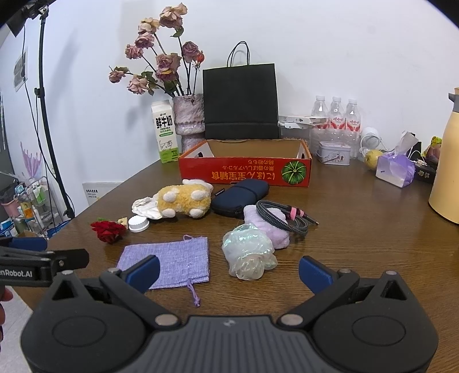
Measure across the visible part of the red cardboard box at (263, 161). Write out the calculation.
Real size ~ 32.0 cm
Endpoints: (178, 158), (311, 163)
Size in the image = sqrt((311 - 178)**2 + (163 - 158)**2) = 133 px
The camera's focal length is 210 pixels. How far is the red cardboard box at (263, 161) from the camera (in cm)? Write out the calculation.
Distance = focal length * real size / size in the image = 210 * 32.0 / 133 = 50.5 cm
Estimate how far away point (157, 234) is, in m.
0.358
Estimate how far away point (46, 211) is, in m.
1.340
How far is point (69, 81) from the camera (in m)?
0.840
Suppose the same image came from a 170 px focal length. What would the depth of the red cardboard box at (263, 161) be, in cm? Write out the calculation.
Distance = focal length * real size / size in the image = 170 * 32.0 / 133 = 40.9 cm
